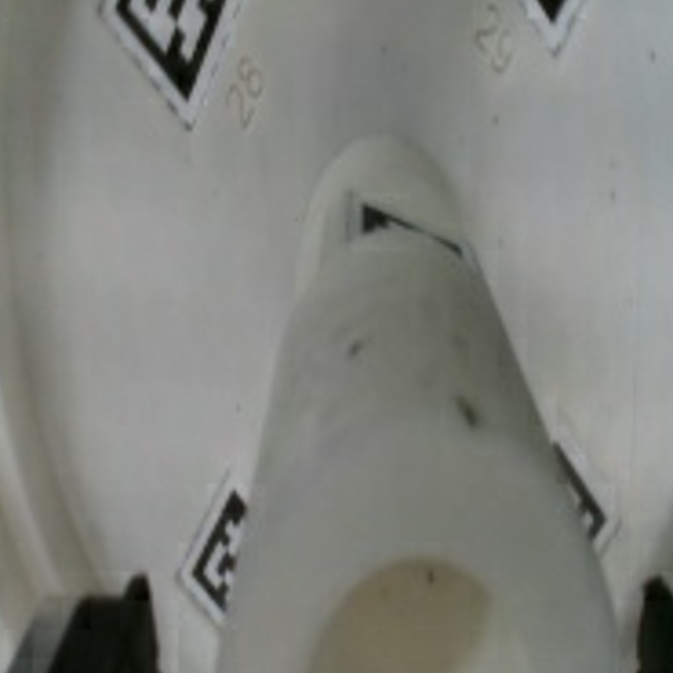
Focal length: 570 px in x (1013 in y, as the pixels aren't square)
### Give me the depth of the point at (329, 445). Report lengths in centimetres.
5.6 cm

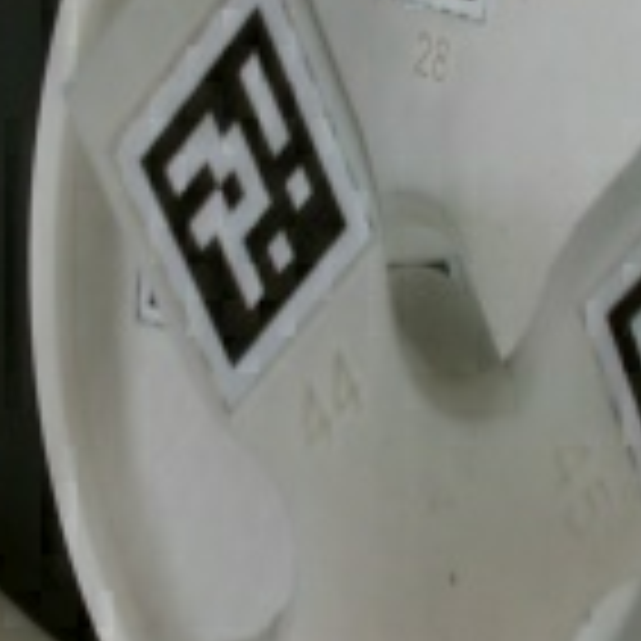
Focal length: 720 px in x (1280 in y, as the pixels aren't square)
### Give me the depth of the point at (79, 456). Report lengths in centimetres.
20.9 cm

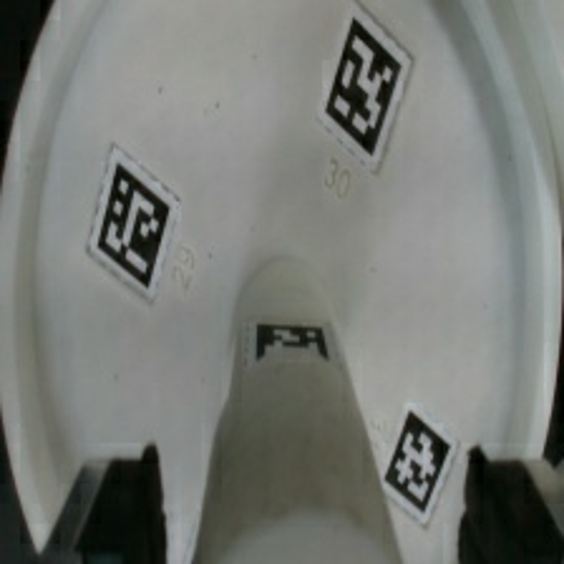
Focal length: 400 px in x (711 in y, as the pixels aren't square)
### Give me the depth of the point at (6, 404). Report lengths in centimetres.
14.3 cm

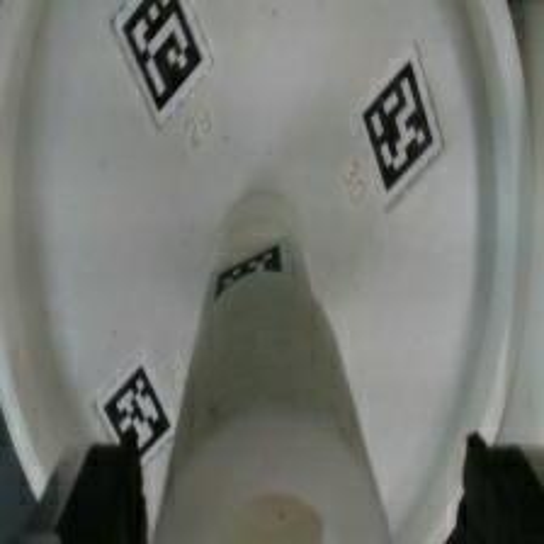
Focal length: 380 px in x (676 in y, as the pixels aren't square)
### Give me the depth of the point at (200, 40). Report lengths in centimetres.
13.7 cm

